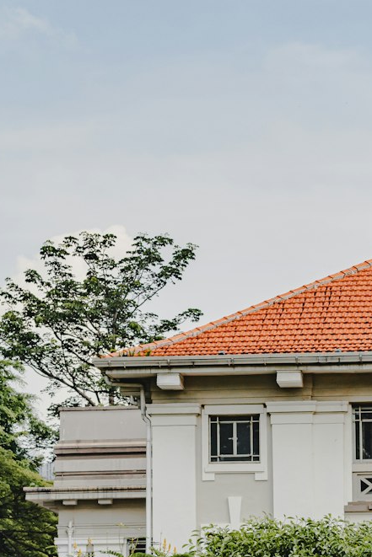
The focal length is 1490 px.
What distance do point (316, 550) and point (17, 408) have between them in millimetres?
39784

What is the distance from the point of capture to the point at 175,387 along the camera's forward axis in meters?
25.2

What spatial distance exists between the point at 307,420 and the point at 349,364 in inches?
51.8

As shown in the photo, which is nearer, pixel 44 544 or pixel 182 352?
pixel 182 352

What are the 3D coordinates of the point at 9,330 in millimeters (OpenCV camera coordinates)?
(-6297, 1870, 53440)

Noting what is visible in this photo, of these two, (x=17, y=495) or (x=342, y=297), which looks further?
(x=17, y=495)

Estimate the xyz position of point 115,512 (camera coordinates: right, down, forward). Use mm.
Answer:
(-1385, 4645, 29607)

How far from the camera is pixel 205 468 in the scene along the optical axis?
1000 inches

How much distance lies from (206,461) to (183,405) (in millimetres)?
1024

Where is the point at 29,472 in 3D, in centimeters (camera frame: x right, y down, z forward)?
(-444, 552, 4256)

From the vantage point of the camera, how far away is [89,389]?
54.2 metres

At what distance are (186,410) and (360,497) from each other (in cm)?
327

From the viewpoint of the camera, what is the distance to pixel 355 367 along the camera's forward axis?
960 inches

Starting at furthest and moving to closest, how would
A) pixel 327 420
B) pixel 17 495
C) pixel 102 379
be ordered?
1. pixel 102 379
2. pixel 17 495
3. pixel 327 420

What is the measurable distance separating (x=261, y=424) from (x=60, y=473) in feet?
19.5

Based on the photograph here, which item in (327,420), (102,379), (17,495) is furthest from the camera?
(102,379)

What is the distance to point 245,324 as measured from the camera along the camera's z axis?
26.3 metres

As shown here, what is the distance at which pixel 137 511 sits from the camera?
1162 inches

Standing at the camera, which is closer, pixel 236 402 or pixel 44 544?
pixel 236 402

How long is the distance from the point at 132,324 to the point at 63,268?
3.33 m

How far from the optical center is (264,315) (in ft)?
87.2

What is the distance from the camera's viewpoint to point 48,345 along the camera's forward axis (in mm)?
53890

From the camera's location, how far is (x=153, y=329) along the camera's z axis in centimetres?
5398
